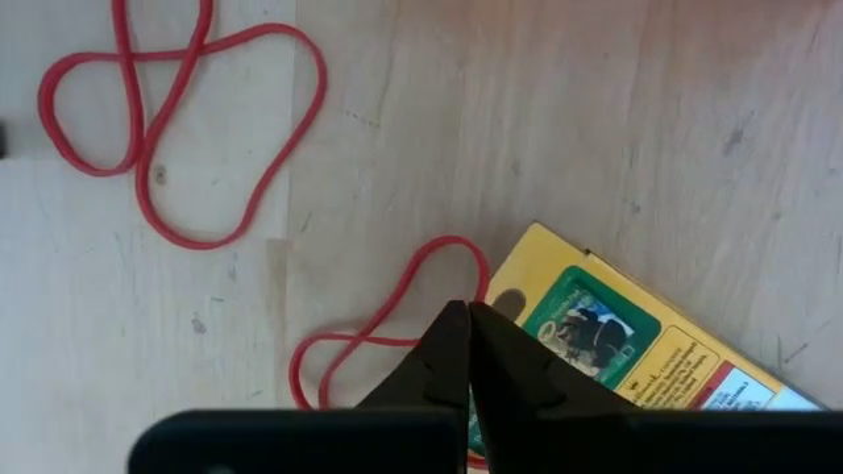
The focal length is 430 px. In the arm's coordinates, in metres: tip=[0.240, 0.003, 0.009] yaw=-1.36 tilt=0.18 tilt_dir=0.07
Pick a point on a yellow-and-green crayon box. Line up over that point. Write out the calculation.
Yellow-and-green crayon box: at (619, 349)
Going straight down, the gripper lands at: (457, 295)
Offset right in the image ≈ 0.047 m
Offset up in the image ≈ -0.015 m
Image right, in the arm's axes = (cos(yaw), sin(yaw)) = (cos(-1.36), sin(-1.36)) = (0.209, -0.978)
Image up, in the arm's axes = (-sin(yaw), cos(yaw)) = (0.978, 0.209)
Move = offset right × image right + offset up × image up = 0.047 × (0.209, -0.978) + (-0.015) × (0.978, 0.209) = (-0.005, -0.049) m
Goal = tip + move = (0.240, 0.003) + (-0.005, -0.049) = (0.235, -0.046) m
Distance to move = √((-0.005)² + (-0.049)²) = 0.049 m
Lined up before moving (within 0.02 m)? 0.049 ≥ 0.02, so no
